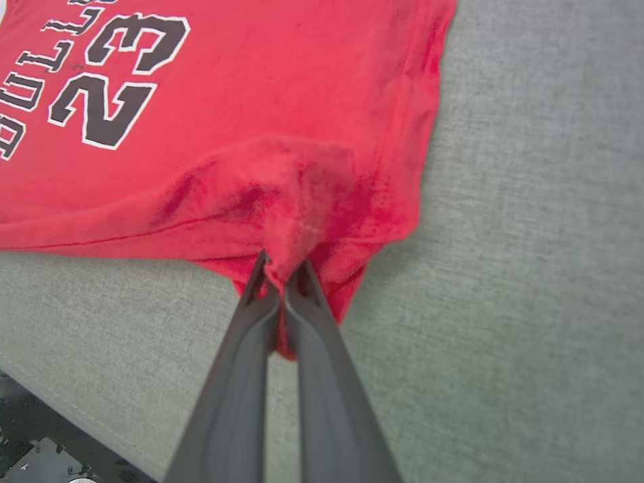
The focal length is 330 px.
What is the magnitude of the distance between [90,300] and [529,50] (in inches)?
8.95

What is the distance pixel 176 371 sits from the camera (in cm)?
13.5

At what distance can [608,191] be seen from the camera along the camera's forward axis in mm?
118

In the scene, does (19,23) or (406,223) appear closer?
(406,223)

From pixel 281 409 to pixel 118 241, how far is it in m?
0.109

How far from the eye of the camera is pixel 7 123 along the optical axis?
0.651 feet

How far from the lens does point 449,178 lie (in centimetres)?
12.9

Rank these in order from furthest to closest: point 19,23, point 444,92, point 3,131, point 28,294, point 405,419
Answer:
point 19,23 → point 3,131 → point 28,294 → point 444,92 → point 405,419

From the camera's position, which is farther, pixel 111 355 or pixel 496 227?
pixel 111 355

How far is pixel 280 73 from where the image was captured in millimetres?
161

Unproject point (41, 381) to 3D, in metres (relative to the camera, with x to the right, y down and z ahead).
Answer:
(-0.150, 0.076, 0.155)

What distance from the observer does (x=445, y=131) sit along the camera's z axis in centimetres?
13.4

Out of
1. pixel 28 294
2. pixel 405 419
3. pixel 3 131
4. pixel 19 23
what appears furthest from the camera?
pixel 19 23

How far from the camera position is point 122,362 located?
142 millimetres

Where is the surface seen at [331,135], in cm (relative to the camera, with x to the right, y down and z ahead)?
(0.4, -4.7, 14.4)

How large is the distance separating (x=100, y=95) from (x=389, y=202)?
0.607 feet

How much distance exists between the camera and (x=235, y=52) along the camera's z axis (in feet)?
0.554

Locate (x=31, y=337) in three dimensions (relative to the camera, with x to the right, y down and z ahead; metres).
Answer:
(-0.160, 0.053, 0.158)

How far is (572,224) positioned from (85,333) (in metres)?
0.210

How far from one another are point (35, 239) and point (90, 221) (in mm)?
48

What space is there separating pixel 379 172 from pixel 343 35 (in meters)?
0.078

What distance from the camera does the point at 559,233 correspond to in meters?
0.117

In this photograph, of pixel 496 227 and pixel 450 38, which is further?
pixel 450 38
